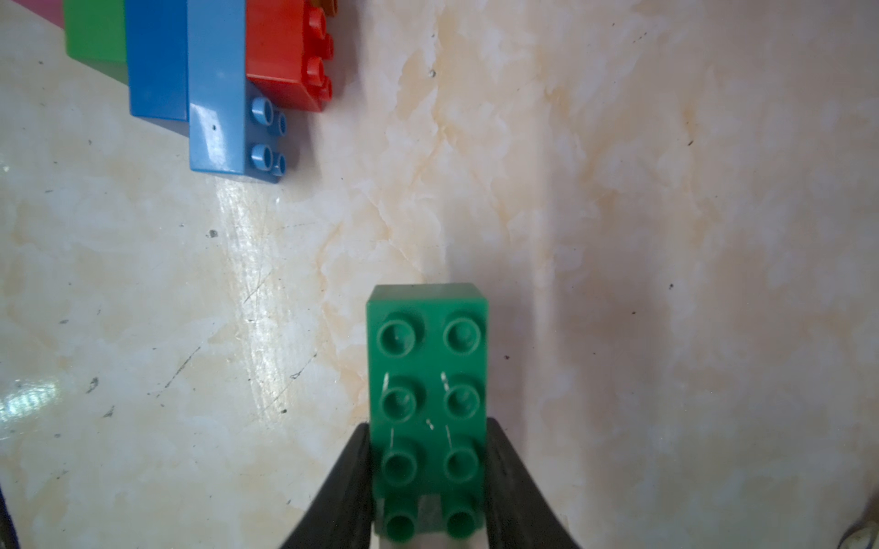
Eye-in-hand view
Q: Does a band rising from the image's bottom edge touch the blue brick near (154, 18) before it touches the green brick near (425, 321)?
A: No.
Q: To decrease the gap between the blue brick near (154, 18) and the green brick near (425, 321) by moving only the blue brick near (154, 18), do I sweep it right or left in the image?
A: Right.
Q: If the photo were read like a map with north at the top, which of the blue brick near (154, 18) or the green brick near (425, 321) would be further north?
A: The blue brick.
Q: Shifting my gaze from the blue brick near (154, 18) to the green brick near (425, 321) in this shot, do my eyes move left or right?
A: Right.
